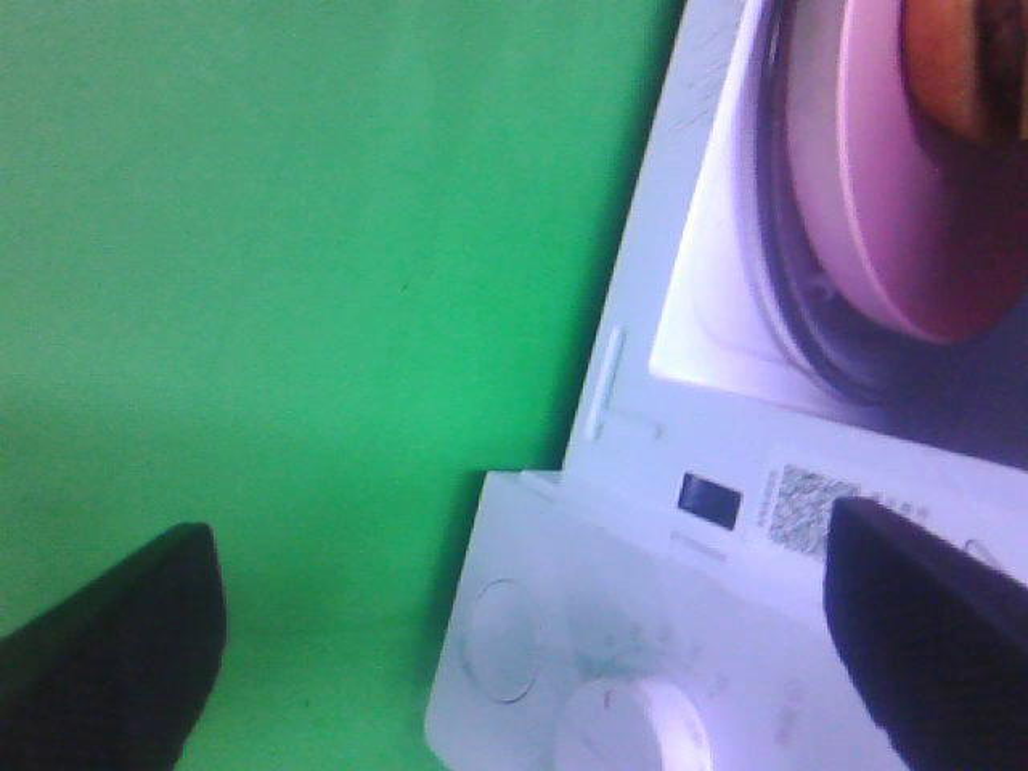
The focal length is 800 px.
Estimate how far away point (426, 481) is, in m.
0.27
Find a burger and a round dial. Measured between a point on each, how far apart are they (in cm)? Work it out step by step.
Burger: at (964, 66), depth ≈ 29.0 cm
Round dial: at (633, 730), depth ≈ 18.8 cm
Gap in the image plane ≈ 23.2 cm
Depth gap = 29.0 - 18.8 = 10.2 cm
Distance = √(gap in the image plane² + depth gap²) = √(23.2² + 10.2²) = 25.3 cm
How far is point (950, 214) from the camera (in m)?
0.33
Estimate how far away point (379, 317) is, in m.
0.25
